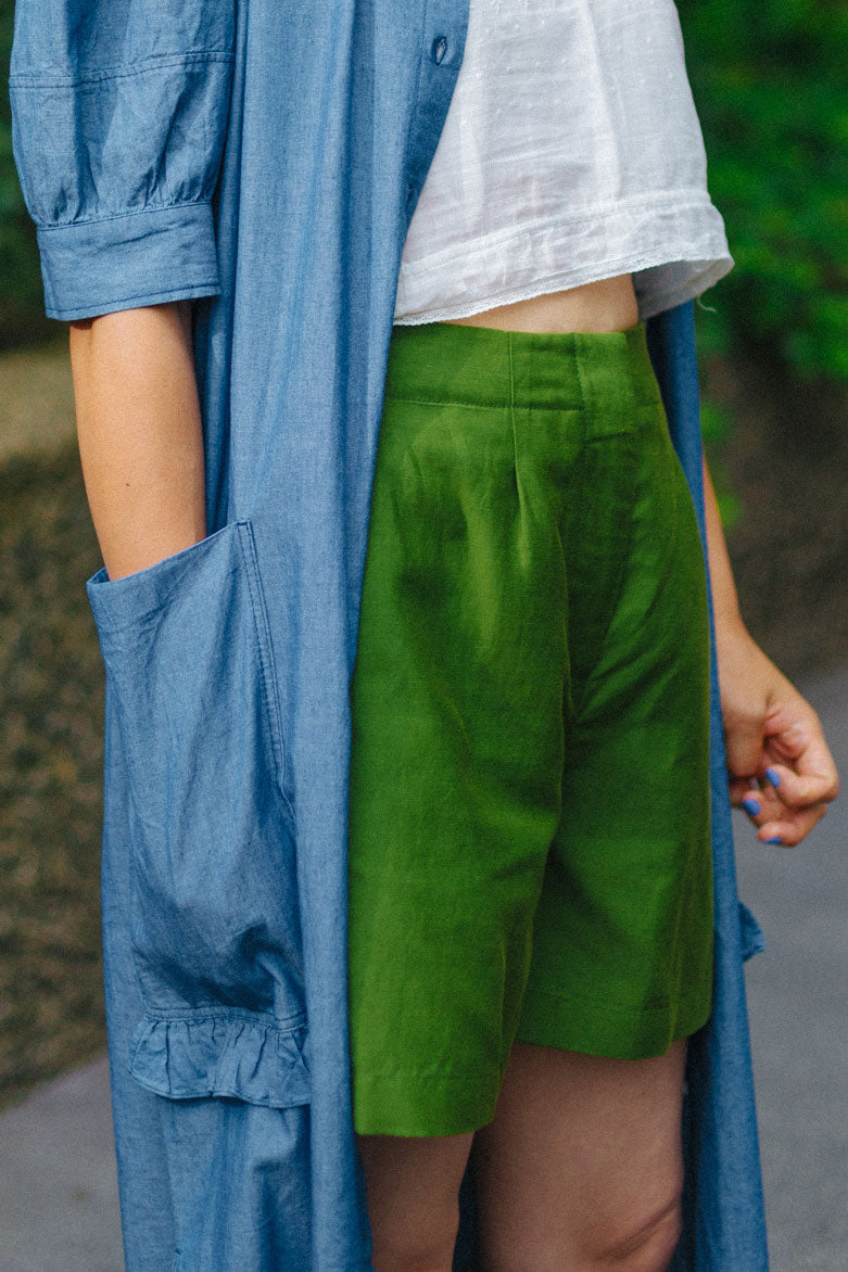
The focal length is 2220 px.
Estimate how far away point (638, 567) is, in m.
1.464
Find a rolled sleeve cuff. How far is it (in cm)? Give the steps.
Position in the image: (129, 261)
Edges: (42, 278), (214, 244)
Span in pixels = √((214 − 42)² + (278 − 244)²) = 175 px
True span ≈ 10.4 cm
Distance = focal length × true span ÷ span in pixels = 2220 × 10.4 ÷ 175 = 131.9 cm
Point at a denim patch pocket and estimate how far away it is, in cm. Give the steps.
Position in the image: (207, 826)
Edges: (182, 551), (228, 1095)
Span in pixels = √((228 − 182)² + (1095 − 551)²) = 546 px
True span ≈ 33.1 cm
Distance = focal length × true span ÷ span in pixels = 2220 × 33.1 ÷ 546 = 134.6 cm
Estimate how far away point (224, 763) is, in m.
1.343
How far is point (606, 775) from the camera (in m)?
1.493
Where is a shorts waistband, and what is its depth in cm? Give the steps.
Position in the image: (518, 365)
Edges: (389, 363), (654, 372)
Span in pixels = √((654 − 389)² + (372 − 363)²) = 265 px
True span ≈ 16.5 cm
Distance = focal length × true span ÷ span in pixels = 2220 × 16.5 ÷ 265 = 138.2 cm
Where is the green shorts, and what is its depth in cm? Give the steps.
Position in the image: (526, 723)
Edges: (481, 1123), (539, 334)
Span in pixels = √((539 − 481)² + (1123 − 334)²) = 791 px
True span ≈ 49.5 cm
Distance = focal length × true span ÷ span in pixels = 2220 × 49.5 ÷ 791 = 138.9 cm
